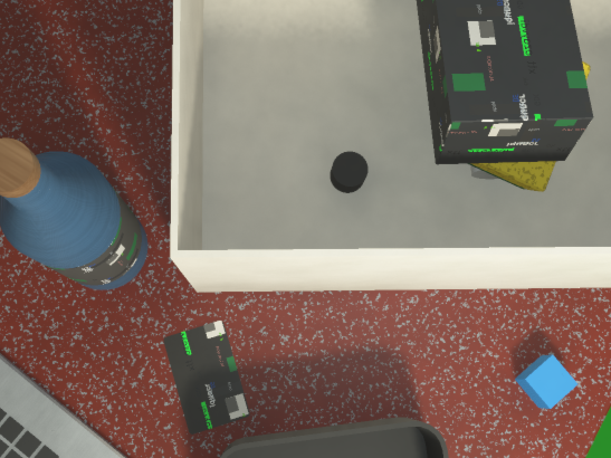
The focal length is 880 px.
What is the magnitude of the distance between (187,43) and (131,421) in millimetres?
326

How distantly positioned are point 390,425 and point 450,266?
0.477ft

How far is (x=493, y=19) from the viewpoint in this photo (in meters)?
0.636

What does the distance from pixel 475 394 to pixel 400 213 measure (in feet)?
0.562

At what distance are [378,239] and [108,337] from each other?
0.822ft

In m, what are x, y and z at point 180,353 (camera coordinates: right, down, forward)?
(-0.108, 0.108, 0.761)

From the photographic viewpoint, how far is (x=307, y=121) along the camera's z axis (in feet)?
2.624

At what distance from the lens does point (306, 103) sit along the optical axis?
803 mm

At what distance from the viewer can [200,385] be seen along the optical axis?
2.486 ft

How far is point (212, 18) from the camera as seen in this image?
0.812m

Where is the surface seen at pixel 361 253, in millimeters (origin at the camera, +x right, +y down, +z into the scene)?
(36, 15, 561)

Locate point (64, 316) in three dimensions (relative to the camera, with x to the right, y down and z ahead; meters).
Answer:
(-0.209, 0.076, 0.763)

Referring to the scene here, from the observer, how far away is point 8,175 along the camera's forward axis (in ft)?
1.567

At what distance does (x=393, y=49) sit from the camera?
815 mm

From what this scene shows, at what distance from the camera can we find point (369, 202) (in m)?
0.789

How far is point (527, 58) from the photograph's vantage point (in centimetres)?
62.4
